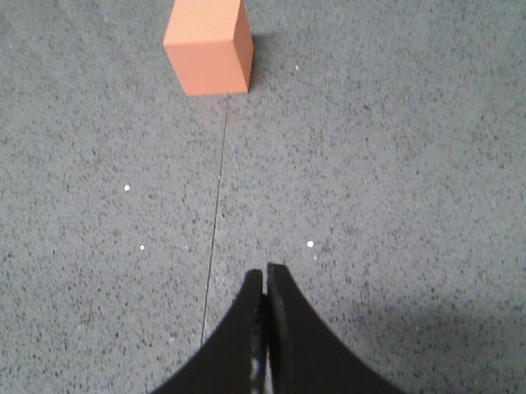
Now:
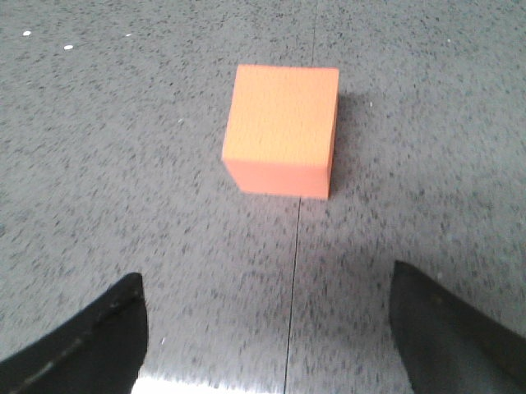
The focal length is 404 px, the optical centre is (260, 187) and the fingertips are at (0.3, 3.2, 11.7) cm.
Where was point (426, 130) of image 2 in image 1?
[315, 47]
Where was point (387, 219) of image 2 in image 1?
[289, 98]
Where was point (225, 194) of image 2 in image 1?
[174, 99]
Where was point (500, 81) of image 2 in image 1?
[364, 15]
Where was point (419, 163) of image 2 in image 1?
[311, 65]
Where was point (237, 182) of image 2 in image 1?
[181, 83]
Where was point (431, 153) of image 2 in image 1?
[318, 59]
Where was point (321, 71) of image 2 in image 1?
out of view
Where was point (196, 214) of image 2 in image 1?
[152, 113]
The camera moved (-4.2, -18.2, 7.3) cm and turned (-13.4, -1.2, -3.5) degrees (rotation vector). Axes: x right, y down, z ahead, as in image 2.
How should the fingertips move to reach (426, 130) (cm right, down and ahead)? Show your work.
Same point in image 1: (315, 47)
Lens distortion: small
Without the rotation = (315, 47) rotated by (13.4, 1.2, 3.5) degrees = (343, -67)
Shift in y = -67 − 130 = -197 px
Pixels from centre = -67 − 187 = -254 px
Depth = (focal length × move down − pixels from centre × move ahead) ÷ shift = (404 × (-18.2) − (-254) × 7.3) ÷ (-197) = (-7352.8 − (-1854.2)) ÷ (-197) = -5498.6 ÷ (-197) = 27.9 cm
Right of the camera = (x − centre x) × depth ÷ focal length = (426 − 260) × 27.9 ÷ 404 = 11.5 cm
Down from the camera = (y − centre y) × depth ÷ focal length = (130 − 187) × 27.9 ÷ 404 = -3.9 cm
From the fingertips = (right, down, depth) − fingertips = (11.5, -3.9, 27.9) − (0.3, 3.2, 11.7) = (11.2, -7.1, 16.2) cm
Would closing now pinch that exact spot? no
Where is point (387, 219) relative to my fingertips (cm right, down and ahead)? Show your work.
Same point in image 1: (289, 98)
Lens distortion: small
Without the rotation = (289, 98) rotated by (13.4, 1.2, 3.5) degrees = (309, -6)
Shift in y = -6 − 219 = -225 px
Pixels from centre = -6 − 187 = -193 px
Depth = (focal length × move down − pixels from centre × move ahead) ÷ shift = (404 × (-18.2) − (-193) × 7.3) ÷ (-225) = (-7352.8 − (-1408.9)) ÷ (-225) = -5943.9 ÷ (-225) = 26.4 cm
Right of the camera = (x − centre x) × depth ÷ focal length = (387 − 260) × 26.4 ÷ 404 = 8.3 cm
Down from the camera = (y − centre y) × depth ÷ focal length = (219 − 187) × 26.4 ÷ 404 = 2.1 cm
From the fingertips = (right, down, depth) − fingertips = (8.3, 2.1, 26.4) − (0.3, 3.2, 11.7) = (8.0, -1.1, 14.7) cm
Would closing now pinch that exact spot? no
